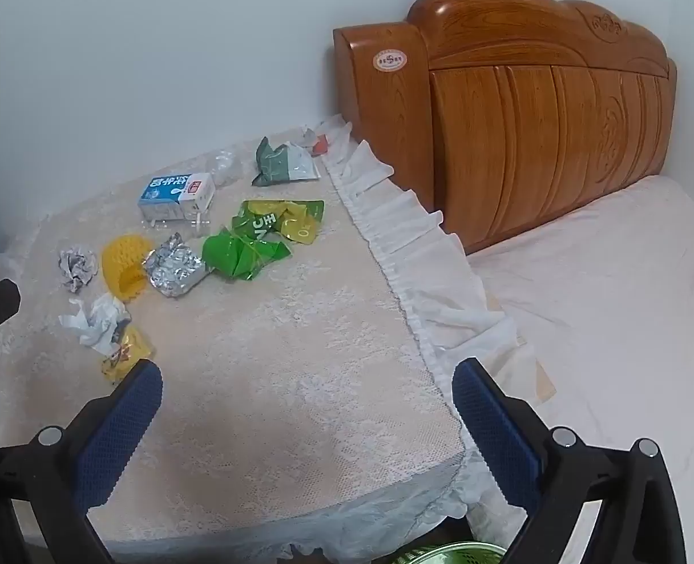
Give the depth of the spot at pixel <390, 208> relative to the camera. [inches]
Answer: 17.5 in
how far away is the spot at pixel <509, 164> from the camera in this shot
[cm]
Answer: 63.2 cm
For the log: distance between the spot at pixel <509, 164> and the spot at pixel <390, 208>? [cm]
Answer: 36.4 cm
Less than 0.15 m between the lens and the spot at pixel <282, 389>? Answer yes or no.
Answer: No
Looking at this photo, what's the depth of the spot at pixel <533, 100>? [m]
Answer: 0.574 m
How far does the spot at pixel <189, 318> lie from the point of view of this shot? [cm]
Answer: 36.2 cm
